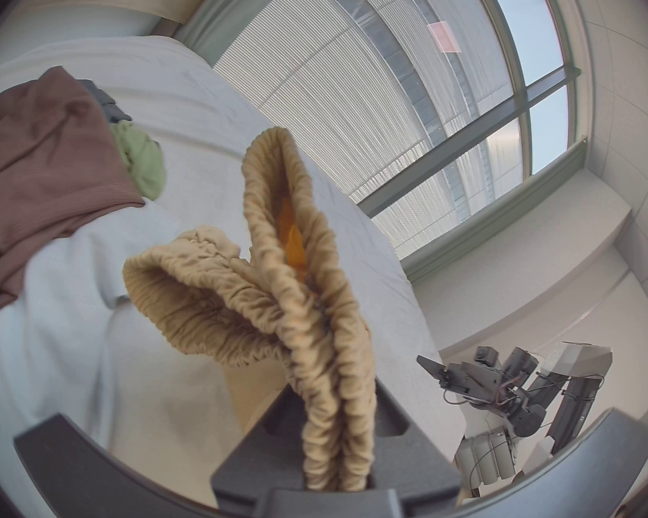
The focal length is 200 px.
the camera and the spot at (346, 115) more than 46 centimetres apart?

yes

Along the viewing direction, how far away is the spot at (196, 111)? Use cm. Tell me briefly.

The distance from the camera to the spot at (196, 111) is 37.7 centimetres.

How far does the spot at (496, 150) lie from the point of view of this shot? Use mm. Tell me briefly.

The spot at (496, 150) has a depth from the camera of 1176 millimetres.

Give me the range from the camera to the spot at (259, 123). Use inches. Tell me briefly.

Looking through the camera, the spot at (259, 123) is about 26.8 inches away.

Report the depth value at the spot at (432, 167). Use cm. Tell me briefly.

From the lens, the spot at (432, 167) is about 122.2 centimetres away.

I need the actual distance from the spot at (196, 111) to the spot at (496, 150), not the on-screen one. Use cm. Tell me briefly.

The spot at (196, 111) and the spot at (496, 150) sit about 196.7 centimetres from each other.

